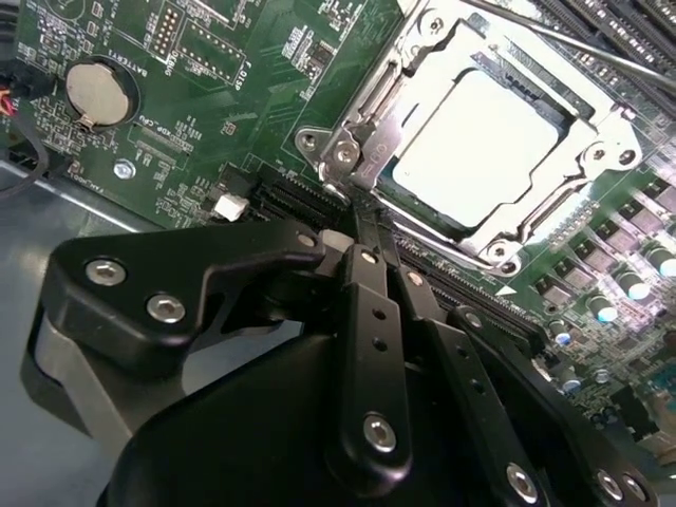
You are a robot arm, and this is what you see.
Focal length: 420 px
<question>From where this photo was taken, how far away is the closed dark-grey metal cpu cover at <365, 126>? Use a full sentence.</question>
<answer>The distance from the camera to the closed dark-grey metal cpu cover at <365, 126> is 14 cm.</answer>
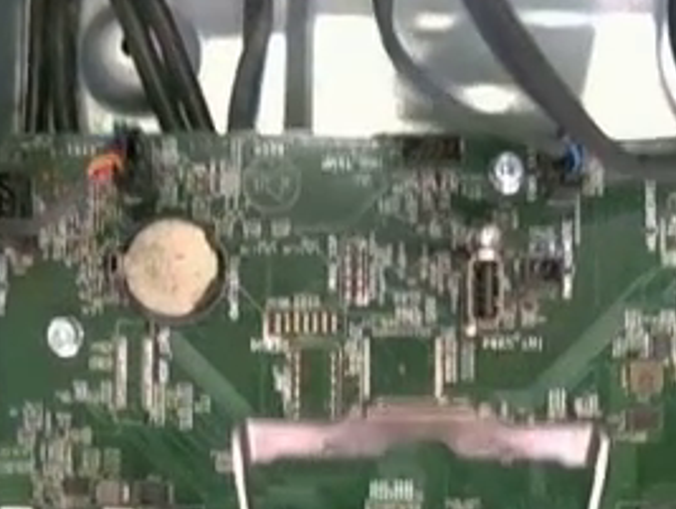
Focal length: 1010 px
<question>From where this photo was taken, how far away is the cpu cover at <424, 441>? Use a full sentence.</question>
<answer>The distance from the camera to the cpu cover at <424, 441> is 20 cm.</answer>
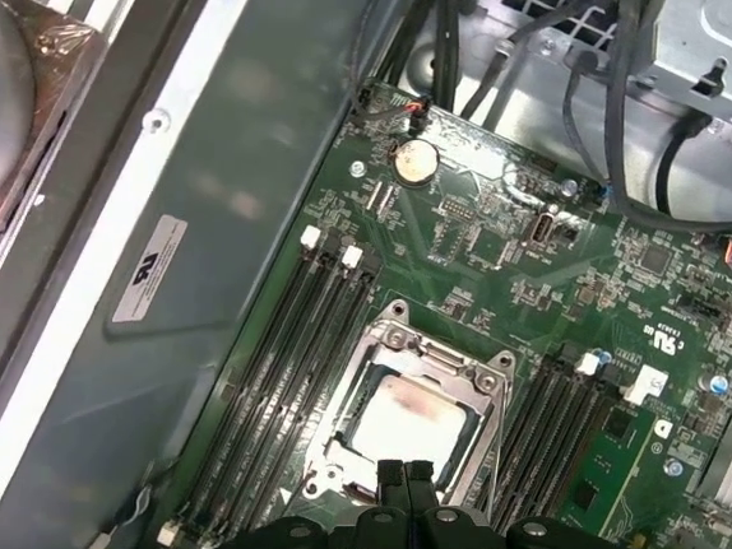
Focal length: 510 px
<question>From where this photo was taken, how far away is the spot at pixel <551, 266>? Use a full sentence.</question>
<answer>The distance from the camera to the spot at pixel <551, 266> is 24 cm.</answer>
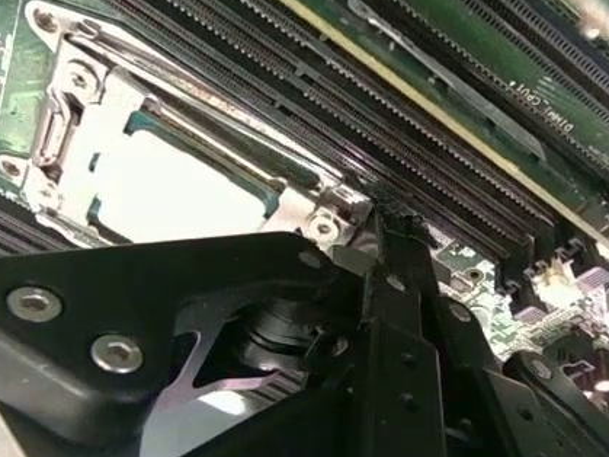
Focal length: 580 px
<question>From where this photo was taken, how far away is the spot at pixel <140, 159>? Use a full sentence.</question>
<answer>The distance from the camera to the spot at pixel <140, 159> is 15 cm.</answer>
